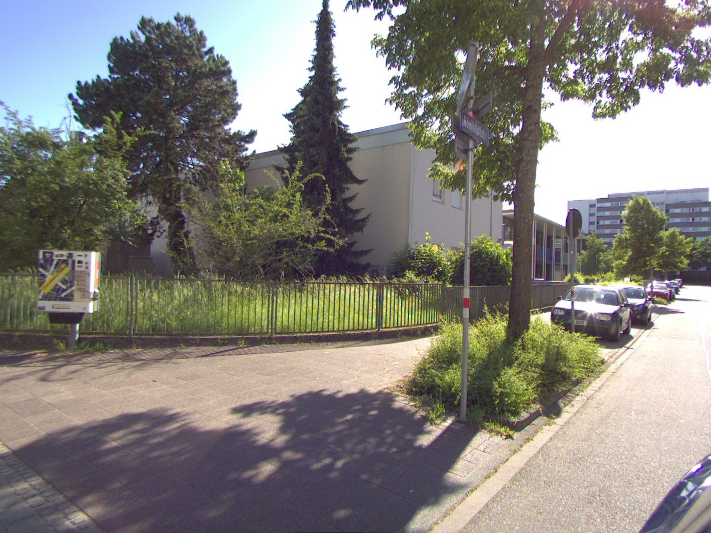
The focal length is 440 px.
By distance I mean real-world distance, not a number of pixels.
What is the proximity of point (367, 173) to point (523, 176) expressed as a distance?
48.5 feet

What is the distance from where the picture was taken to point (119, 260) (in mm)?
28983

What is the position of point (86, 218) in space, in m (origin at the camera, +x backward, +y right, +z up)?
(-12.30, -7.66, 1.31)

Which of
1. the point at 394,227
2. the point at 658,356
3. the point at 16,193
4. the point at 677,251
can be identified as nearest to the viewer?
the point at 658,356

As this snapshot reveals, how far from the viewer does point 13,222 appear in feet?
35.8

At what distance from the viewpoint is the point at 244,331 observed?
8.96 meters

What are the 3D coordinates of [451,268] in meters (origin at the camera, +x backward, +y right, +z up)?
(-17.56, 3.77, -0.06)

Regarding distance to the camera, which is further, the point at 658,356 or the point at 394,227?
the point at 394,227

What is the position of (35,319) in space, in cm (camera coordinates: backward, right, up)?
(-792, -589, -93)

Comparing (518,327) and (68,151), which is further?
(68,151)

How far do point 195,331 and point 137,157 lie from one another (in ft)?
46.6

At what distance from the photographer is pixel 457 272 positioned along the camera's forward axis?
54.1 feet

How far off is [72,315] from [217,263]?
144 inches

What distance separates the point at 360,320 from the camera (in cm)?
1021

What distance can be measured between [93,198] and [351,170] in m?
9.85

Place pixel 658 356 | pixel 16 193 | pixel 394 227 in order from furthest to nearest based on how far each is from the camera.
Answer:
pixel 394 227
pixel 16 193
pixel 658 356

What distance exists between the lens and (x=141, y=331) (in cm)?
801

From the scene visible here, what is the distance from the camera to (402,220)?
20452 millimetres

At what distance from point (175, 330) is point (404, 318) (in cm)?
550

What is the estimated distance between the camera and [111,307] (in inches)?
351

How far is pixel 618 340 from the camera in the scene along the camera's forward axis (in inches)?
478

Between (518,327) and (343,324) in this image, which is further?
(343,324)

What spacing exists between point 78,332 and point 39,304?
95 centimetres
